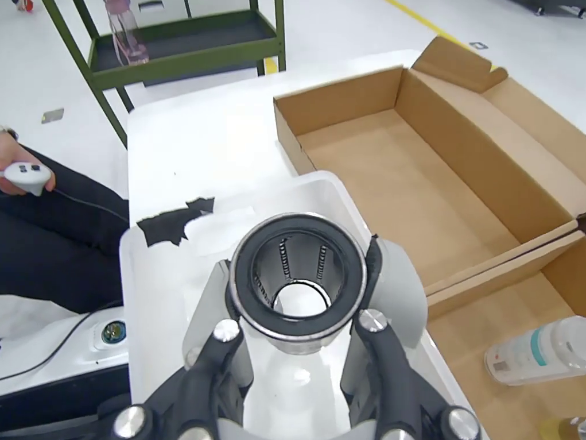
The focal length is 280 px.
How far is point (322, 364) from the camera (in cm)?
26.3
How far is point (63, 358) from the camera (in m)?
0.485
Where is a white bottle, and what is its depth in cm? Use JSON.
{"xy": [574, 346], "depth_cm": 16.3}
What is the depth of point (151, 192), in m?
0.378
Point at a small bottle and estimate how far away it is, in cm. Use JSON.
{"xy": [579, 432], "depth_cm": 18.7}
